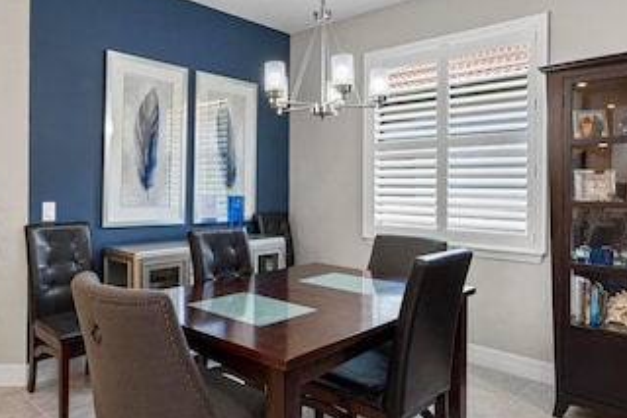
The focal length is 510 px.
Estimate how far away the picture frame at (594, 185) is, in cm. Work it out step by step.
Edge pixels: (572, 185), (615, 185)
Actual span ≈ 23.2 cm
Span in the image = 615 - 572 = 43 px
Distance = focal length * actual span / span in the image = 510 * 23.2 / 43 = 275.2 cm
